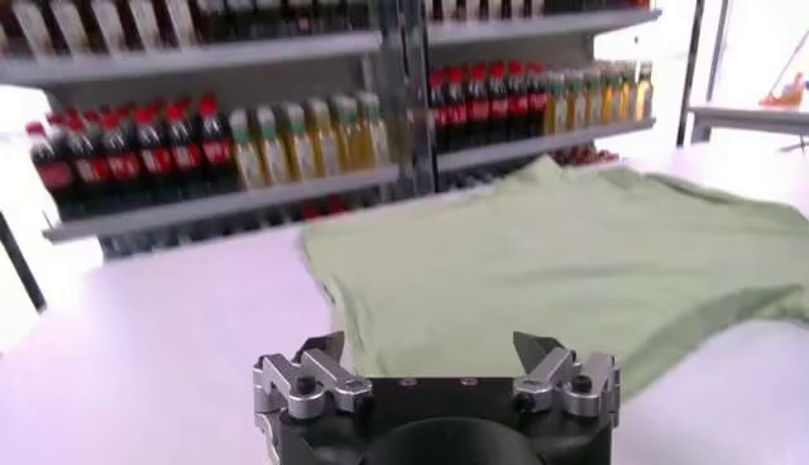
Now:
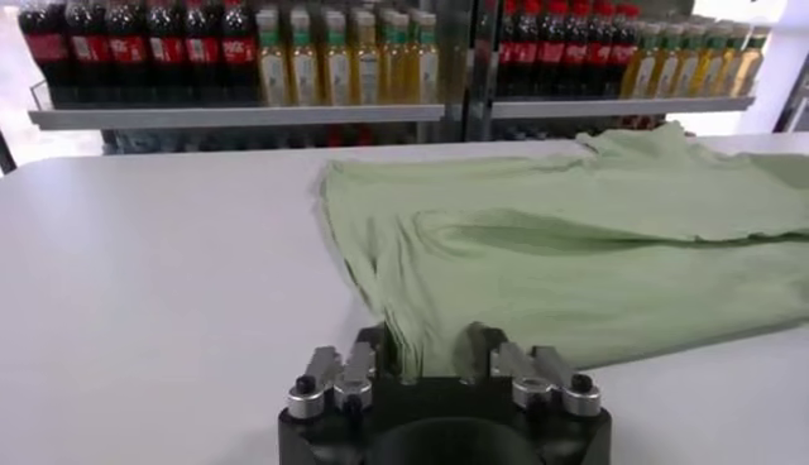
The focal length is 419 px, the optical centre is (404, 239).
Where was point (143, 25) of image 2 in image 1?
[135, 143]
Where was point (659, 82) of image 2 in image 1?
[574, 118]
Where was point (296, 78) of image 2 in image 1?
[269, 165]
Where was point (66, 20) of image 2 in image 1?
[70, 150]
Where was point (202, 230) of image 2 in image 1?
[225, 296]
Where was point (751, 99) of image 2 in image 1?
[653, 119]
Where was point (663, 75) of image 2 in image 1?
[576, 112]
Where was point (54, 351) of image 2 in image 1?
[152, 383]
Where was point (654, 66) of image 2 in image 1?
[567, 106]
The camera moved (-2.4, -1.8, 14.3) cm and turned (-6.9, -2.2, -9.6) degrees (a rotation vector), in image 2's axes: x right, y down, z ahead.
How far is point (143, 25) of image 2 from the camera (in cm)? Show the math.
In image 1: (135, 143)
Lens distortion: small
Without the rotation = (135, 143) rotated by (6.9, 2.2, 9.6) degrees = (171, 47)
Disparity in x = 171 − 143 = 28 px
Pixels from centre = 171 − 404 = -233 px
Depth = (focal length × move right − pixels from centre × move ahead) ÷ disparity = (419 × (-2.4) − (-233) × 14.3) ÷ 28 = (-1005.6 − (-3331.9)) ÷ 28 = 2326.3 ÷ 28 = 83.1 cm
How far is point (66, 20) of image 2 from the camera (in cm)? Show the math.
In image 1: (70, 150)
Lens distortion: small
Without the rotation = (70, 150) rotated by (6.9, 2.2, 9.6) degrees = (106, 45)
Disparity in x = 106 − 66 = 40 px
Pixels from centre = 106 − 404 = -298 px
Depth = (focal length × move right − pixels from centre × move ahead) ÷ disparity = (419 × (-2.4) − (-298) × 14.3) ÷ 40 = (-1005.6 − (-4261.4)) ÷ 40 = 3255.8 ÷ 40 = 81.4 cm
